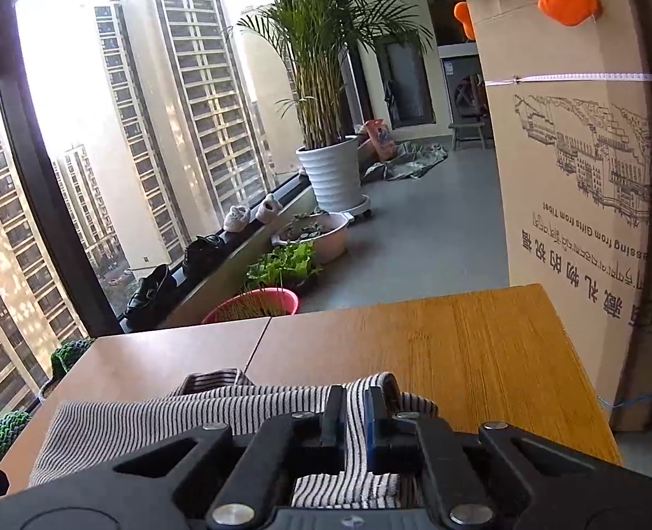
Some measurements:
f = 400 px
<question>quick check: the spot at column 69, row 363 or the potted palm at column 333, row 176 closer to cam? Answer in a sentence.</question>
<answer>Between the spot at column 69, row 363 and the potted palm at column 333, row 176, the one more in the foreground is the spot at column 69, row 363.</answer>
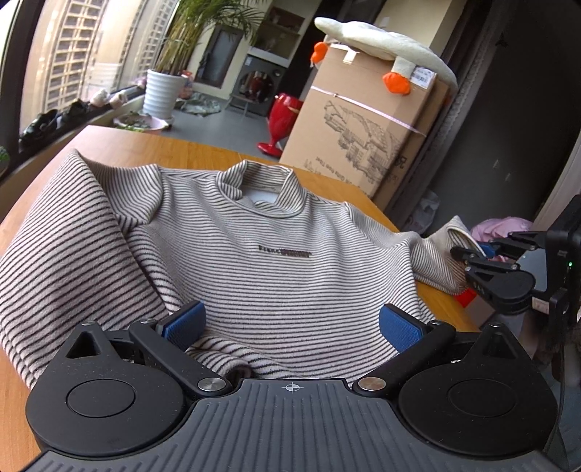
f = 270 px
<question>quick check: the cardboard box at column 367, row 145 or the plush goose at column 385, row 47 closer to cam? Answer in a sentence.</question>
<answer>Between the cardboard box at column 367, row 145 and the plush goose at column 385, row 47, the one more in the foreground is the plush goose.</answer>
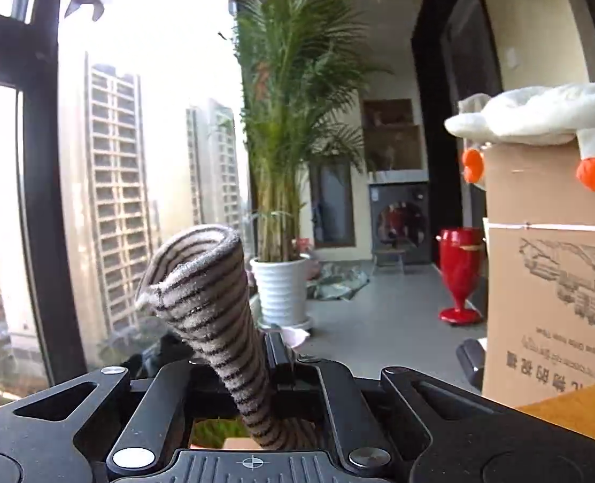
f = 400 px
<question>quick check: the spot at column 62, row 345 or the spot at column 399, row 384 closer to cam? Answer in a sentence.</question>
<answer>Between the spot at column 62, row 345 and the spot at column 399, row 384, the one more in the foreground is the spot at column 399, row 384.</answer>
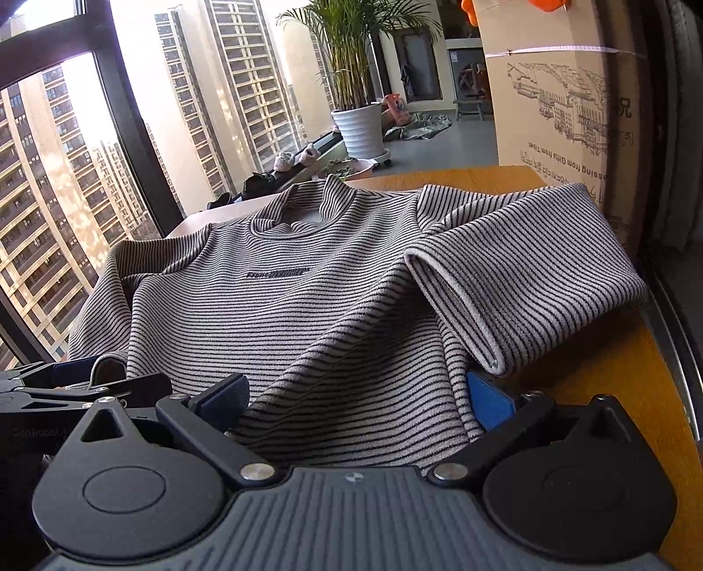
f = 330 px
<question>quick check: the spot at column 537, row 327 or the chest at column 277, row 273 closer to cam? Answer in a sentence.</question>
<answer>Between the spot at column 537, row 327 and the chest at column 277, row 273, the one more in the foreground is the spot at column 537, row 327.</answer>
